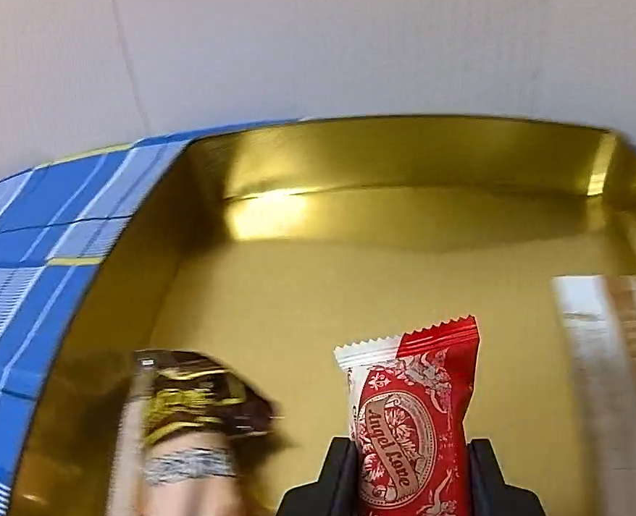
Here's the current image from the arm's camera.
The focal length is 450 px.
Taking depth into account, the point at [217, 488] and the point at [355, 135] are 211 millimetres apart.
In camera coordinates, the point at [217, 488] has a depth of 126 millimetres.
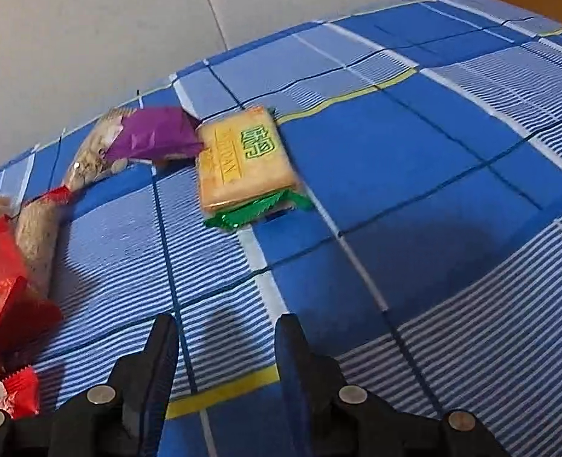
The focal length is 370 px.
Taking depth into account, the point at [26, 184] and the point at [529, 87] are 436 millimetres apart.
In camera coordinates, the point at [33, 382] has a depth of 128 millimetres.
